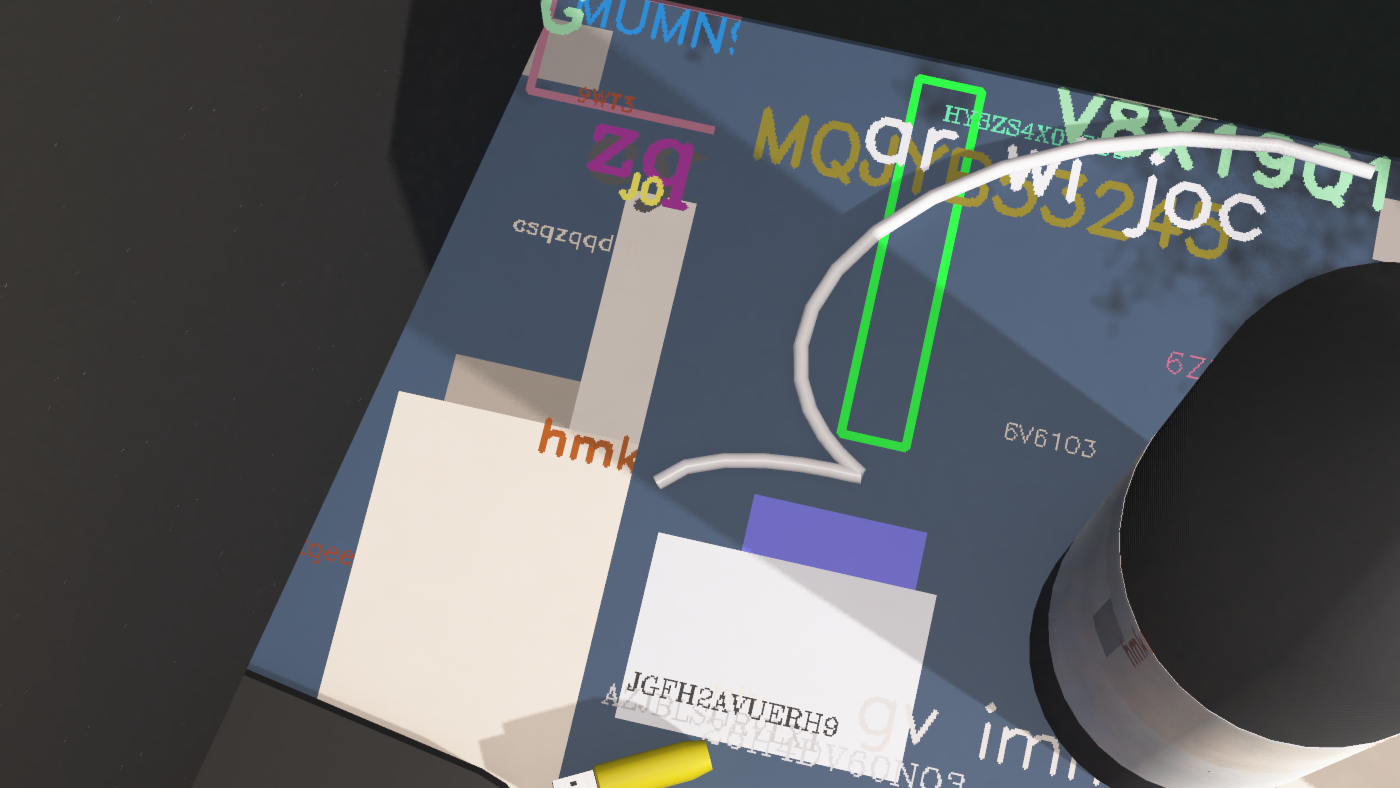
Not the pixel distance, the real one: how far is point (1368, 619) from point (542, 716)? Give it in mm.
about 301 millimeters
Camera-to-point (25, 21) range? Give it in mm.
about 349 millimeters
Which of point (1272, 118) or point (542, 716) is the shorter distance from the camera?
point (542, 716)
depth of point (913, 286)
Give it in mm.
about 748 millimeters
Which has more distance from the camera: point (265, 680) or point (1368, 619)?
point (265, 680)
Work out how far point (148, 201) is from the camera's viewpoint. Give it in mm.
about 427 millimeters
